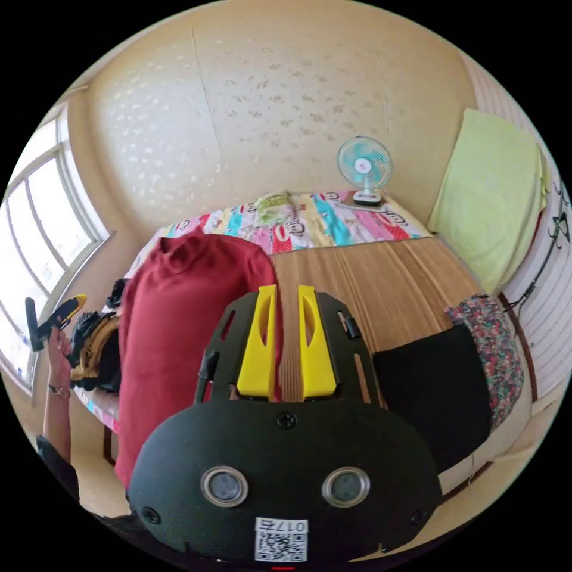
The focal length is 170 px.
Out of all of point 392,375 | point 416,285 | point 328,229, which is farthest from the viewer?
point 328,229

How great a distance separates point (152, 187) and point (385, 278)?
208.5 centimetres

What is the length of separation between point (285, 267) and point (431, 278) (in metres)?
0.661

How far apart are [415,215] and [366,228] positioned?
1087 millimetres

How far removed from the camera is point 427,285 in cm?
54.6

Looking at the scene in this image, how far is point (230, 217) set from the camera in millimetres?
1292

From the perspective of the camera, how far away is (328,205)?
3.801 feet

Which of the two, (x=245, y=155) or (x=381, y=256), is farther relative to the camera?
(x=245, y=155)

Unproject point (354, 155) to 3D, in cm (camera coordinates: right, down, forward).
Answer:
(47.7, -96.5, 89.7)

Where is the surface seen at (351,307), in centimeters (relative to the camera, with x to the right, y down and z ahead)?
(23.0, 5.5, 57.2)

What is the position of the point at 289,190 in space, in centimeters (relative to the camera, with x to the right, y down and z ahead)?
(2.7, -90.1, 134.6)

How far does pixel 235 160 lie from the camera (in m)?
1.118

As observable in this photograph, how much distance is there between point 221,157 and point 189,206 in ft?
1.937

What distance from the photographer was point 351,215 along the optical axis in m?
1.007

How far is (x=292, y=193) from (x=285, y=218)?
48.5 centimetres

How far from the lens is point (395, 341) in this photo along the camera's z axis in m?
0.449

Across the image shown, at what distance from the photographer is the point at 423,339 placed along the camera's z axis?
400mm

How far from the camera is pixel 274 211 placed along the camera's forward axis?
1.132 metres

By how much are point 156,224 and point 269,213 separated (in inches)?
55.38

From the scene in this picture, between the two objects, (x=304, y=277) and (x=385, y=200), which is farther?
(x=385, y=200)

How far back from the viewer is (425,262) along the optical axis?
621 mm

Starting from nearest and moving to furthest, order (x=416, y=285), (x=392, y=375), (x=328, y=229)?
(x=392, y=375) < (x=416, y=285) < (x=328, y=229)

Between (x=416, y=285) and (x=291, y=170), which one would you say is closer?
(x=416, y=285)
